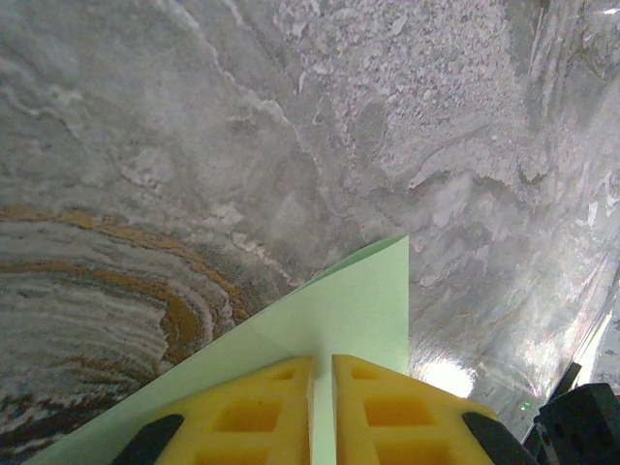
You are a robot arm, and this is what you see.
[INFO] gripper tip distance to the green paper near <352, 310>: 2cm.
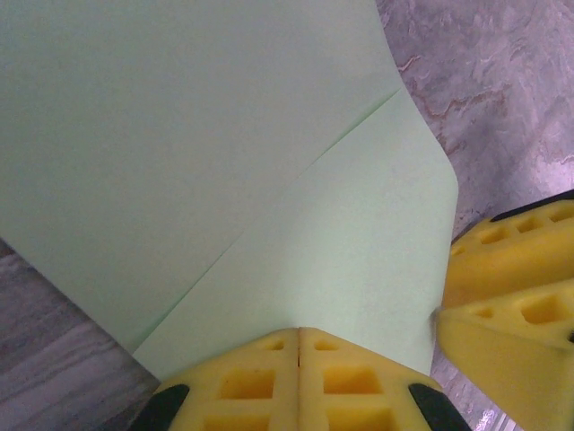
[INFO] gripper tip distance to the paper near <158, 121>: 6cm.
